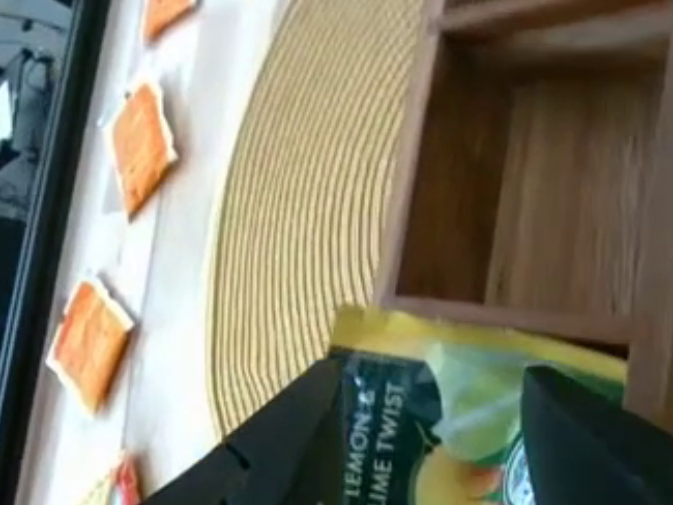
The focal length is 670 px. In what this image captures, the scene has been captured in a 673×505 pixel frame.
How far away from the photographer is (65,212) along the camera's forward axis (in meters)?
0.48

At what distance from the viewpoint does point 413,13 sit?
0.870 ft

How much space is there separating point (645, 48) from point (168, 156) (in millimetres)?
273

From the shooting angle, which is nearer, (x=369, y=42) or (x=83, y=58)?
(x=369, y=42)

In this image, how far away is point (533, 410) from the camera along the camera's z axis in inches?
3.78

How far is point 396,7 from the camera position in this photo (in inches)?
10.76

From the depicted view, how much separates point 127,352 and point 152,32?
0.666 ft

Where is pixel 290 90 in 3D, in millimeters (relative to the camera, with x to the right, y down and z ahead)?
(-21, -75, 316)

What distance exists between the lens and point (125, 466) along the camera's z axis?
34.5cm

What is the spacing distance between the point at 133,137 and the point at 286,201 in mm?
158

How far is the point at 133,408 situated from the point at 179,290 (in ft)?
0.23

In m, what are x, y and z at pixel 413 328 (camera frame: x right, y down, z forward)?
(0.019, 0.019, 0.167)

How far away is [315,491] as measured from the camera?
0.08 meters

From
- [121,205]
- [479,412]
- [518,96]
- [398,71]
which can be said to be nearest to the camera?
[479,412]

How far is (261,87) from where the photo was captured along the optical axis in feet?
1.09

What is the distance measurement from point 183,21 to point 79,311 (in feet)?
0.61

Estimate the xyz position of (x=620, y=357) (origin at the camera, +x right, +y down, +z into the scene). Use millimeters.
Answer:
(60, 22, 137)

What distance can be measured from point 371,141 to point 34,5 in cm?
386.0

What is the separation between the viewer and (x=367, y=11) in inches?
11.28

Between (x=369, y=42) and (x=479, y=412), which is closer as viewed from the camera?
(x=479, y=412)

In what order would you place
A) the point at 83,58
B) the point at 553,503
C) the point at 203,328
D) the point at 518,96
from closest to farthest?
the point at 553,503
the point at 518,96
the point at 203,328
the point at 83,58

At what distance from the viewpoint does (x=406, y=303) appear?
17.1cm

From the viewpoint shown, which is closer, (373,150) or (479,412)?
(479,412)
